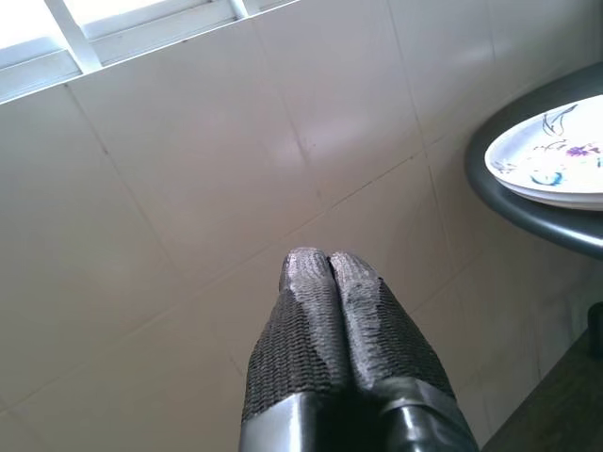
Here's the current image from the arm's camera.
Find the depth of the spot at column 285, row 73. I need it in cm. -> Around 41.7 centimeters.
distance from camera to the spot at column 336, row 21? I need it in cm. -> Its depth is about 43.8 centimeters.
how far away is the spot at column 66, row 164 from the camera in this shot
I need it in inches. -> Its depth is about 13.0 inches.
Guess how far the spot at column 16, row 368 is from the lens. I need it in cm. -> Roughly 34.2 centimeters.
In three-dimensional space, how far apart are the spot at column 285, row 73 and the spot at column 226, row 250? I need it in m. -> About 0.204 meters, straight-line.
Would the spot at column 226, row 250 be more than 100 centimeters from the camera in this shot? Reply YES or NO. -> NO
